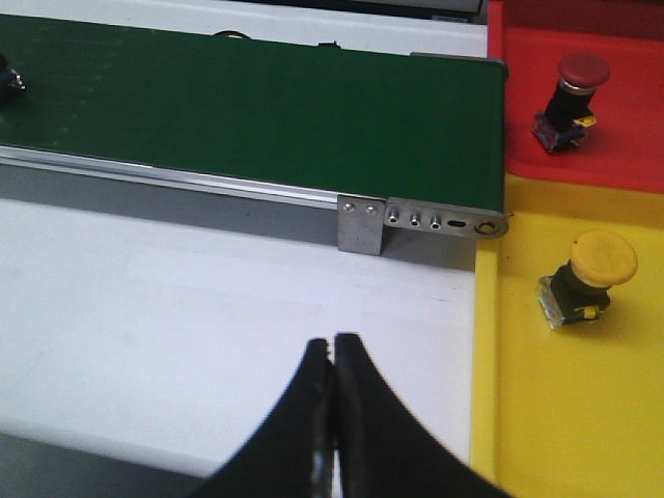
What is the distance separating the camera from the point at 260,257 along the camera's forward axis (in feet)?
1.316

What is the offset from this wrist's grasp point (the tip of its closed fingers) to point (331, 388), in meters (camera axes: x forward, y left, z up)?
(-0.025, 0.002, 0.005)

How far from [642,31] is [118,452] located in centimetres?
60.7

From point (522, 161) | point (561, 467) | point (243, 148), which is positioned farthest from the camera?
point (522, 161)

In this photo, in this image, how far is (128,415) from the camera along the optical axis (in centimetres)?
33.6

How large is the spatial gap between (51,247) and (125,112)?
0.124 metres

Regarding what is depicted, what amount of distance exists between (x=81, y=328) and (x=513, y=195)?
0.342 meters

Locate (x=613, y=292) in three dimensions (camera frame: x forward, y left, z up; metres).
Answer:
(0.377, -0.208, -0.040)

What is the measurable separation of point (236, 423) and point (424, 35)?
0.430m

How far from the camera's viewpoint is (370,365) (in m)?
0.098

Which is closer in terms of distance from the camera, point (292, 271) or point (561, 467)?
point (561, 467)

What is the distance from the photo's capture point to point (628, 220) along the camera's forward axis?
404 mm

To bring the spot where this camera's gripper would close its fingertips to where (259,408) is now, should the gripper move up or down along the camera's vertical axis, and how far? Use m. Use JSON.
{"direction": "down", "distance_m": 0.080}

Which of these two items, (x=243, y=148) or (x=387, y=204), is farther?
(x=243, y=148)

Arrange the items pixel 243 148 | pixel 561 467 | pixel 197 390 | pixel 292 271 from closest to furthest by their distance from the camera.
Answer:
pixel 561 467, pixel 197 390, pixel 243 148, pixel 292 271

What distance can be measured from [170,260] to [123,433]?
12.9 centimetres

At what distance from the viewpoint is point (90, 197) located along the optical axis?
439 millimetres

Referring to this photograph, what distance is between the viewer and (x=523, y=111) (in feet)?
1.581

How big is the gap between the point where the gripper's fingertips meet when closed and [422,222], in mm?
241

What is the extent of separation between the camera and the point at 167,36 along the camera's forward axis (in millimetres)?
441

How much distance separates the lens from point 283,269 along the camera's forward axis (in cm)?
39.5

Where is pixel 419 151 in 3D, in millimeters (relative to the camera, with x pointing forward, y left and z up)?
(364, -65, 60)

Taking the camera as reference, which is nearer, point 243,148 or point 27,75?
point 243,148

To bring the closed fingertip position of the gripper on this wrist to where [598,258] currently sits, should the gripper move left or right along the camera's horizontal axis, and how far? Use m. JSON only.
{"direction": "right", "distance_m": 0.156}

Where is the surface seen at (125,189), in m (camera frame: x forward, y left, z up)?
(0.444, 0.176, 0.041)

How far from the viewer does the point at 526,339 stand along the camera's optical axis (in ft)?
1.171

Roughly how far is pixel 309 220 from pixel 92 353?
187mm
